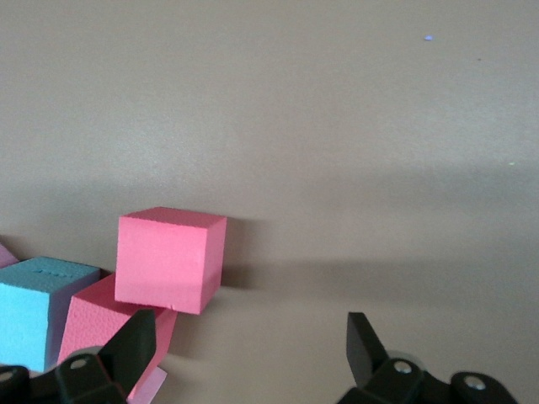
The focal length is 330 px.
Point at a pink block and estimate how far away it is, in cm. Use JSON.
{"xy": [169, 264], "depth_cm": 21.5}
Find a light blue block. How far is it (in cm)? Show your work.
Position in the image: (38, 286)
Edges: (30, 369), (52, 258)
Size in the image = √((52 − 30)² + (369 − 258)²) = 113 px
Physical size ≈ 8.8 cm
Depth = focal length × physical size ÷ size in the image = 330 × 8.8 ÷ 113 = 25.7 cm
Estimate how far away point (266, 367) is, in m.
0.280
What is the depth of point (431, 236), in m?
0.255
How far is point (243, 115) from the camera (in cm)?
25.7
